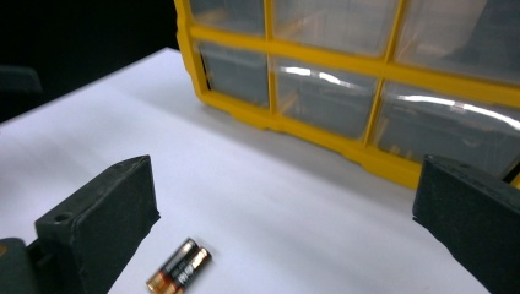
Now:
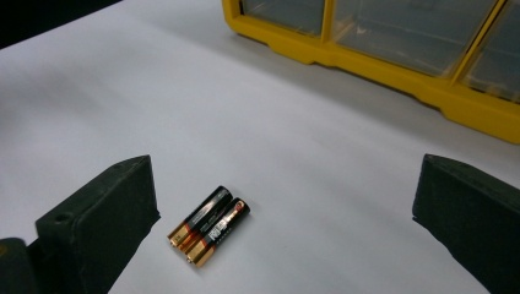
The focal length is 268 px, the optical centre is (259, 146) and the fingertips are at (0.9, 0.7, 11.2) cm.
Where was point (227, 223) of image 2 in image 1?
[194, 269]
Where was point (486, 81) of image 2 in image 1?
[389, 143]
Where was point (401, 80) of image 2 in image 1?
[331, 142]
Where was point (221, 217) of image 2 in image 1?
[188, 263]
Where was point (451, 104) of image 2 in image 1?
[367, 161]
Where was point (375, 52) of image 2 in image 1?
[311, 121]
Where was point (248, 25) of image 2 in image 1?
[214, 98]
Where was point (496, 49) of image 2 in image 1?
[396, 116]
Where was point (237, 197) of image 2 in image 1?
[201, 246]
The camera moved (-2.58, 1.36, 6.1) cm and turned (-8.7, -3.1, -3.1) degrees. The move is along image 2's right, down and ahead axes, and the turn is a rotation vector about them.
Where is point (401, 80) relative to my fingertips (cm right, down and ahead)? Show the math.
In image 1: (331, 142)
Lens distortion: small
Without the rotation = (331, 142) rotated by (8.7, 3.1, 3.1) degrees = (349, 105)
Disparity in x = 349 - 401 = -52 px
Pixels from centre = 349 - 259 = 90 px
Depth = (focal length * move right - pixels from centre * move ahead) / disparity = (268 * (-2.58) - 90 * 6.1) / (-52) = (-691.44 - 549) / (-52) = -1240.44 / (-52) = 23.9 cm
Right of the camera ~ 12.9 cm
Down from the camera ~ -6.0 cm
From the fingertips = (right, down, depth) - fingertips = (12.9, -6.0, 23.9) - (0.9, 0.7, 11.2) = (12.0, -6.7, 12.7) cm
Between the fingers? no
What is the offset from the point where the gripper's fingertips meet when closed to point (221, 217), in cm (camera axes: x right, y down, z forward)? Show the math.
In image 1: (188, 263)
Lens distortion: small
Without the rotation = (188, 263) rotated by (8.7, 3.1, 3.1) degrees = (202, 213)
Disparity in x = 202 - 221 = -19 px
Pixels from centre = 202 - 259 = -57 px
Depth = (focal length * move right - pixels from centre * move ahead) / disparity = (268 * (-2.58) - (-57) * 6.1) / (-19) = (-691.44 - (-347.7)) / (-19) = -343.74 / (-19) = 18.1 cm
Right of the camera = (x - centre x) * depth / focal length = (221 - 259) * 18.1 / 268 = -2.6 cm
Down from the camera = (y - centre y) * depth / focal length = (217 - 146) * 18.1 / 268 = 4.8 cm
From the fingertips = (right, down, depth) - fingertips = (-2.6, 4.8, 18.1) - (0.9, 0.7, 11.2) = (-3.5, 4.1, 6.9) cm
Between the fingers? no
